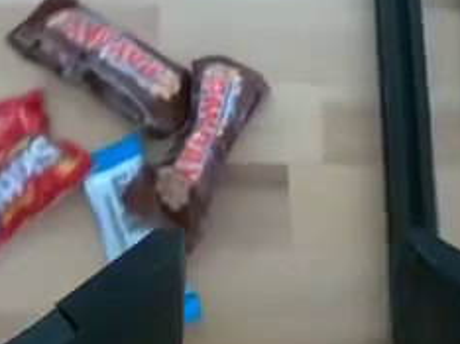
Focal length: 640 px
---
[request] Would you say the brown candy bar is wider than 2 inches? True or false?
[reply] False
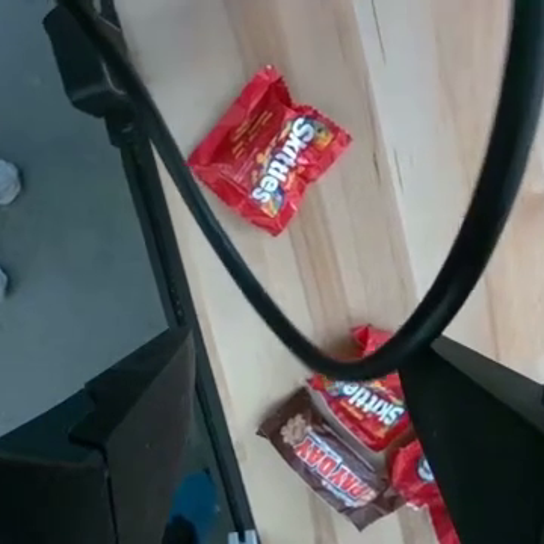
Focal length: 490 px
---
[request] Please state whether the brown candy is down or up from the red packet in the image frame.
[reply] down
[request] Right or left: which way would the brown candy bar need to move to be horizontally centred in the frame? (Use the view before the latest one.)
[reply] right
